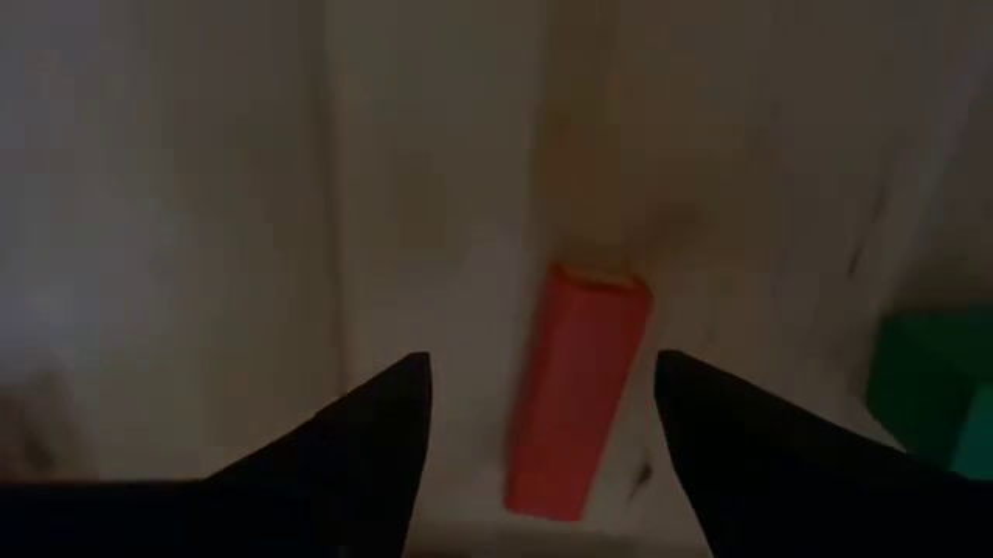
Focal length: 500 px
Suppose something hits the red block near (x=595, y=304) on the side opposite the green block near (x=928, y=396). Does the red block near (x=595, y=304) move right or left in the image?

right

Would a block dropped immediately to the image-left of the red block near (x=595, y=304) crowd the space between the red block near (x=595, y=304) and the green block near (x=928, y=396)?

no

